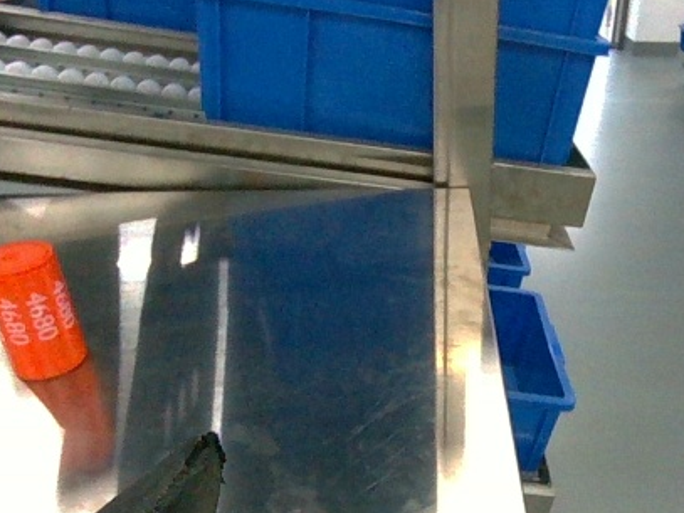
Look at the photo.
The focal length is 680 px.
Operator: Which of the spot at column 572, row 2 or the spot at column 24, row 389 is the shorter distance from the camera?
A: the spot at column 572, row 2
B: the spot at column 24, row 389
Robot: B
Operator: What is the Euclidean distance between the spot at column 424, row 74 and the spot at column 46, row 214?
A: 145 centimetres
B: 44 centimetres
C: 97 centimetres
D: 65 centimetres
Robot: B
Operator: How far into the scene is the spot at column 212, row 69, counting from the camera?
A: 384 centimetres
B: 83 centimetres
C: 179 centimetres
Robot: B
